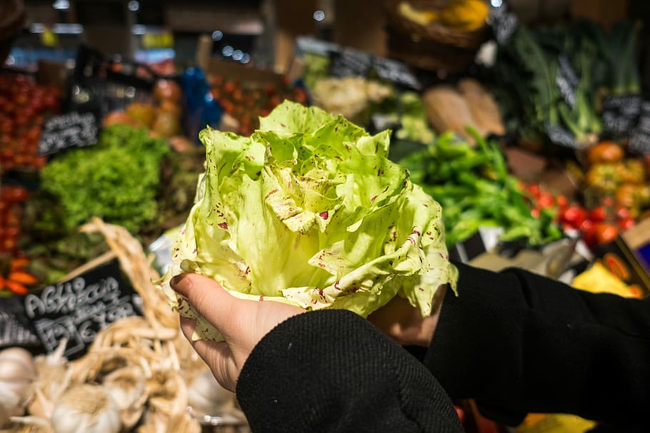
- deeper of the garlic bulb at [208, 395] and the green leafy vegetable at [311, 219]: the garlic bulb
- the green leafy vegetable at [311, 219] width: 20.3 centimeters
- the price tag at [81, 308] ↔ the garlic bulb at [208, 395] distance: 20.6 centimeters
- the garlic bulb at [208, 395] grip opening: 5.1 centimeters
